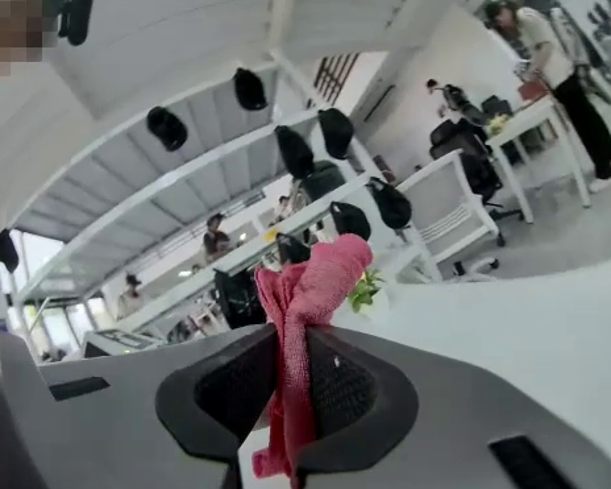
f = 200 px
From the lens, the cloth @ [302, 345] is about 3.9 in away.
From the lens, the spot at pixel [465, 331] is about 10.6 in away.
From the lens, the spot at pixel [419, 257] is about 36.2 in away.
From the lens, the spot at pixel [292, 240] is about 29.5 in away.
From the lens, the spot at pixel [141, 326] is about 23.6 in away.
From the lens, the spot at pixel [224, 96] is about 35.8 in away.
